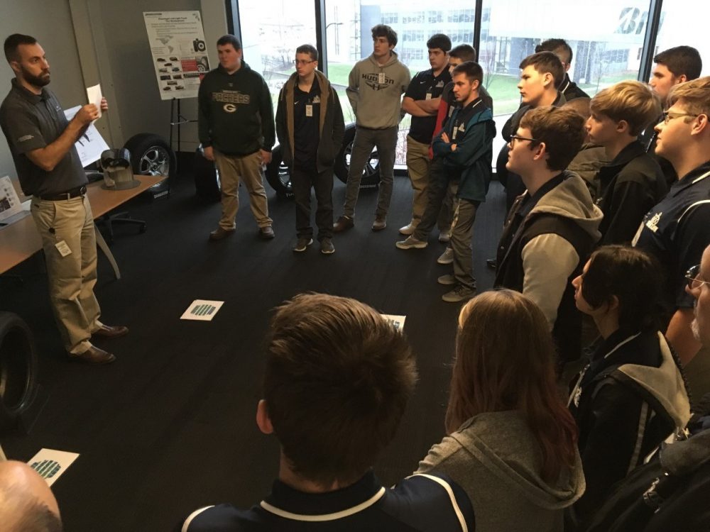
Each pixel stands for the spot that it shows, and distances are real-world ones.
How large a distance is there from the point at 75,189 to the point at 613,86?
2.66m

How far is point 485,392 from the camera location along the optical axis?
125cm

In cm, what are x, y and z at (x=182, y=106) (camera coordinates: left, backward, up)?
(202, -652, 186)

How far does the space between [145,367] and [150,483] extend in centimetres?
89

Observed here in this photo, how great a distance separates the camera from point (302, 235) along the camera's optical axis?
176 inches

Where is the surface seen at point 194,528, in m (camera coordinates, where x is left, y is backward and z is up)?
(0.24, -0.83, -0.39)

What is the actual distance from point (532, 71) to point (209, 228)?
9.85 feet

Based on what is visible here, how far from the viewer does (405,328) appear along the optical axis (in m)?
3.40

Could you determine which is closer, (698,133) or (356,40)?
(698,133)

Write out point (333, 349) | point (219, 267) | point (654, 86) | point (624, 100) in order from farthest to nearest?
point (219, 267) > point (654, 86) > point (624, 100) > point (333, 349)

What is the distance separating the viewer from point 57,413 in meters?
2.73

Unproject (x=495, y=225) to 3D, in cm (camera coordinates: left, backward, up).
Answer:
(-123, -489, 35)

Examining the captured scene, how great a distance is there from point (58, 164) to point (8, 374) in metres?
1.06

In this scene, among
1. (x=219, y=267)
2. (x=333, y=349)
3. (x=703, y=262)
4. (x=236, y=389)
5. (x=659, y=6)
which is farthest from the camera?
(x=659, y=6)

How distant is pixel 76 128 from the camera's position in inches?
108

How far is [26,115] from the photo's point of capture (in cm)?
268

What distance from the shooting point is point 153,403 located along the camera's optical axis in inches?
111

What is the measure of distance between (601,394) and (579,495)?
0.34 metres

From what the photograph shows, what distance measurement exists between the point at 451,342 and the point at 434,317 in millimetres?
290

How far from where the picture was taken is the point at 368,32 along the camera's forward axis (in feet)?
19.9

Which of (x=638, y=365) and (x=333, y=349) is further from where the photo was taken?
(x=638, y=365)

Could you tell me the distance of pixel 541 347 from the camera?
125 cm

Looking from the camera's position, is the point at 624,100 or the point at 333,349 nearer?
the point at 333,349
